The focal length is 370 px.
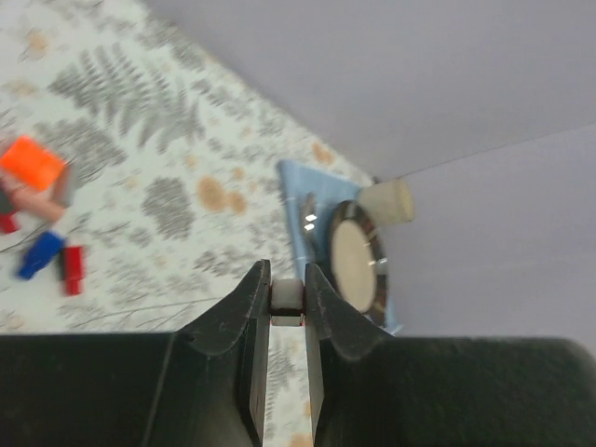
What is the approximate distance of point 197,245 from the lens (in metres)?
0.36

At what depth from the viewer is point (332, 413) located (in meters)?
0.06

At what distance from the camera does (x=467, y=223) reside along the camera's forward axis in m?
0.76

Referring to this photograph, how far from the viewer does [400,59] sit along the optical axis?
477 millimetres

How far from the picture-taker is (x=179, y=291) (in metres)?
0.33

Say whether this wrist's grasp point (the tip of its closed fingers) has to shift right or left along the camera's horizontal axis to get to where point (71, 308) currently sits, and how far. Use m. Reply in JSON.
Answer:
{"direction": "left", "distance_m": 0.151}

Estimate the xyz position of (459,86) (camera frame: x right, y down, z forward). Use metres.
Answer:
(0.252, -0.210, 0.541)

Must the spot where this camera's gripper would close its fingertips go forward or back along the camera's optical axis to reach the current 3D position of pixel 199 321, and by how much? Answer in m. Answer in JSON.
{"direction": "back", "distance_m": 0.063}

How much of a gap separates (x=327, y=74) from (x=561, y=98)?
0.40 metres

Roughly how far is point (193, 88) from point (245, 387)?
0.40 meters

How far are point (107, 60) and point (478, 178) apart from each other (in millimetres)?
712

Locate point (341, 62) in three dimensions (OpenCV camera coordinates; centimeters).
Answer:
(6.6, -21.6, 47.8)

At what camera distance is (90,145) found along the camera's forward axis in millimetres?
290

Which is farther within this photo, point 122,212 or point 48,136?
point 122,212

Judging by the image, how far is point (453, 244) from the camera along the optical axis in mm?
763

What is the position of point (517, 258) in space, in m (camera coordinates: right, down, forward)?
(0.433, 0.060, 0.692)

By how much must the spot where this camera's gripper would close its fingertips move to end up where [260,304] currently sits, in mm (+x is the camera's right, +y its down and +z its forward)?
(-7, 3, -50)

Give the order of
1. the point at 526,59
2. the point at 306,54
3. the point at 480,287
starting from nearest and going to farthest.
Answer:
the point at 306,54
the point at 526,59
the point at 480,287

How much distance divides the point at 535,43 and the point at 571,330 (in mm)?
477

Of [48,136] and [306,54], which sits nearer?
[48,136]

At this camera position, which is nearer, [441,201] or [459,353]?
[459,353]

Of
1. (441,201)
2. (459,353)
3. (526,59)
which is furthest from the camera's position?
(441,201)

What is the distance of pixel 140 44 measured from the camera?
1.162 feet

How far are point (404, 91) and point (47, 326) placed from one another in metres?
0.53

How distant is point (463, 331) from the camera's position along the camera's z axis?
2.351ft

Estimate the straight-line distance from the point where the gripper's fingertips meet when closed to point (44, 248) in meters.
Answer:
0.18

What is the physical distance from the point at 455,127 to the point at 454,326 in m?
0.39
